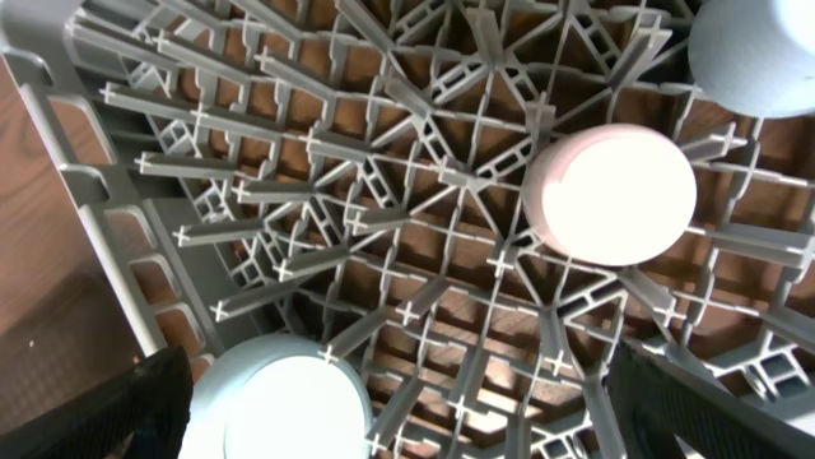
Would a rule saying the gripper must be to the right of the pink cup, in the camera's view, be satisfied?

no

To slide the pink cup toward the centre of the photo, which side of it should you push on, right or left?

right

